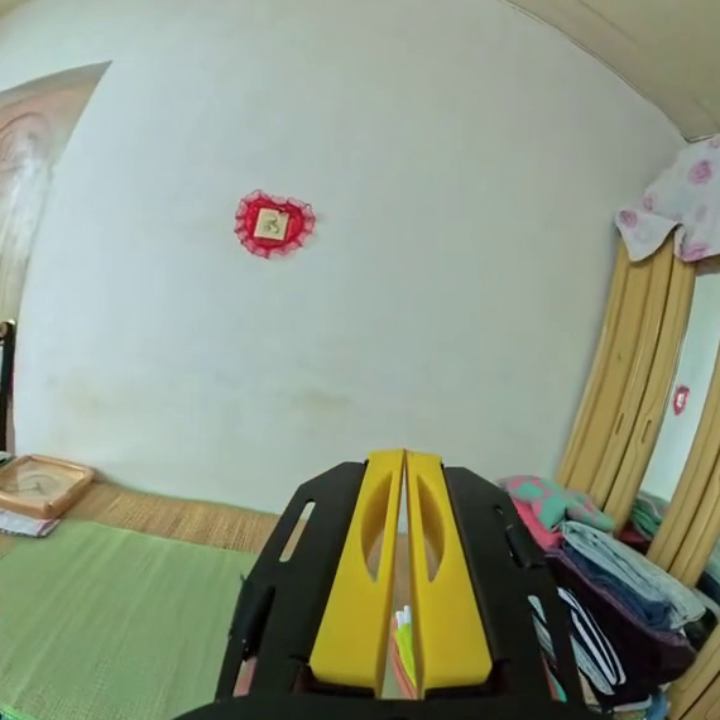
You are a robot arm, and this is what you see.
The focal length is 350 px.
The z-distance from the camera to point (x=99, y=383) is 142.3 cm.
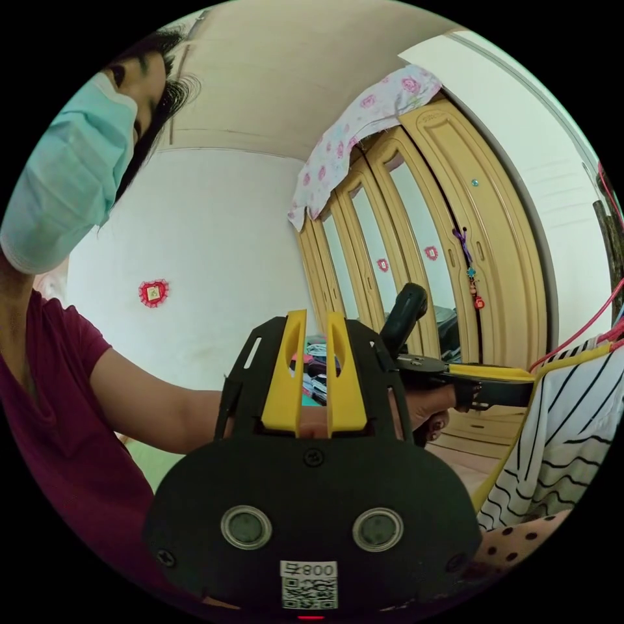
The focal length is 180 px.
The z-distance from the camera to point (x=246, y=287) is 182.6 cm.
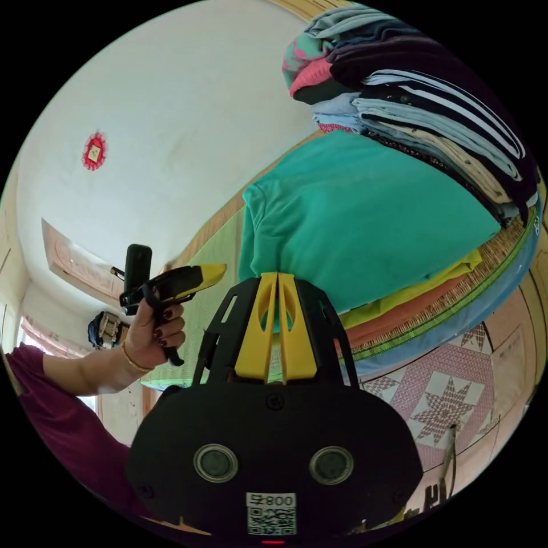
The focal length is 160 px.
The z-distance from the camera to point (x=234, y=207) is 101.0 cm.
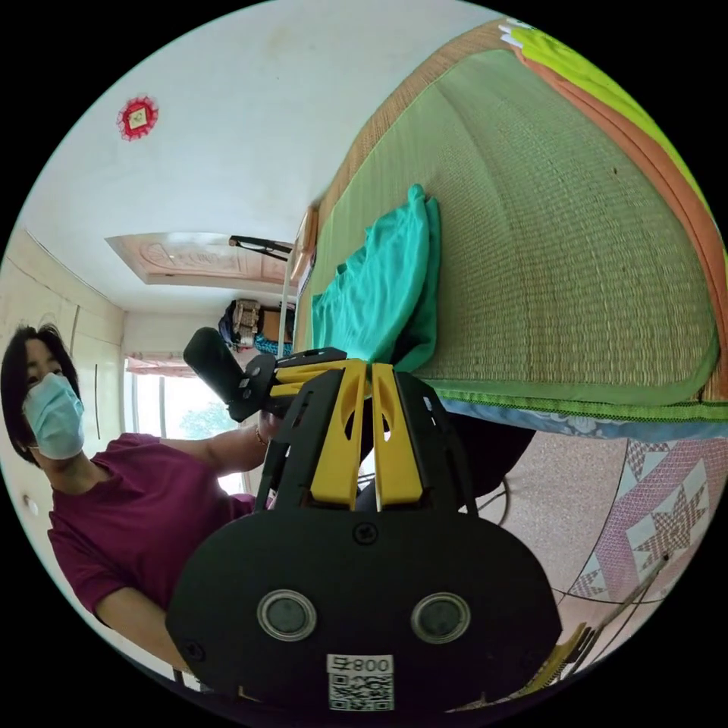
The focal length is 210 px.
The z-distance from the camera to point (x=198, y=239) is 145.1 cm.
